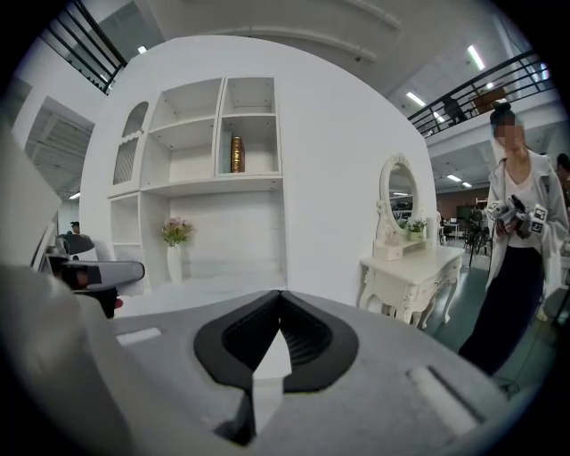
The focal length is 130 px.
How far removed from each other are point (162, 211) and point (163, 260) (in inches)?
11.05

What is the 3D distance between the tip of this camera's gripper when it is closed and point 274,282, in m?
0.598

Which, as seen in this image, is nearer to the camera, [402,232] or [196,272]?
[196,272]

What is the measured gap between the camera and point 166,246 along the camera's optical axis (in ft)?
2.061

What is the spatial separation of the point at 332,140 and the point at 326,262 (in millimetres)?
857

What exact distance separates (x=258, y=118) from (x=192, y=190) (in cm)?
48.6

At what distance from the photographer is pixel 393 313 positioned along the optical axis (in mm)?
861

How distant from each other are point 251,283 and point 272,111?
0.998m

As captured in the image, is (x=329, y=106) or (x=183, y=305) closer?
(x=183, y=305)

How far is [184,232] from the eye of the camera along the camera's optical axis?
64.0 centimetres

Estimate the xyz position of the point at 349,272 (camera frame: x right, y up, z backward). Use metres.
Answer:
(0.476, -0.342, -0.902)

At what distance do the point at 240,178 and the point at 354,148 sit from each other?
0.889 metres

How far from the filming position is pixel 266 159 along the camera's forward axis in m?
0.775

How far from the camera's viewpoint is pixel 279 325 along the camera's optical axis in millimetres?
100

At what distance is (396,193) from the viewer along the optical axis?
0.990m

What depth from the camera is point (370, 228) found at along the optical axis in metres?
0.924

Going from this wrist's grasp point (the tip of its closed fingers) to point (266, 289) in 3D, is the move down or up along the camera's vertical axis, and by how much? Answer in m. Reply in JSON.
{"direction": "down", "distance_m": 0.245}

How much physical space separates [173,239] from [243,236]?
38.9 centimetres

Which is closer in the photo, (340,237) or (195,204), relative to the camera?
(195,204)

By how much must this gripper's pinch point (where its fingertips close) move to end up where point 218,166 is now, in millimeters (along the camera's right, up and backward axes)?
(-272, 301, -406)

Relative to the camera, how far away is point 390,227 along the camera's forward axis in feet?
2.980

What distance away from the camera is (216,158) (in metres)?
0.506

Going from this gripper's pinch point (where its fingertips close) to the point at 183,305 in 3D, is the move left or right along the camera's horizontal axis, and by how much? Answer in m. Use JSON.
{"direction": "left", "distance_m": 0.414}

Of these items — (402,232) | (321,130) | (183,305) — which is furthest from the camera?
(402,232)

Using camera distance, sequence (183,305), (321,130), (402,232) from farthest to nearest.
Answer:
(402,232), (321,130), (183,305)

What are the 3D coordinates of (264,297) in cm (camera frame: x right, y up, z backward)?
(-1.5, -5.4, -9.4)

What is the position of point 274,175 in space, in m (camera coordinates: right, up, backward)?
(-0.041, 0.212, -0.547)
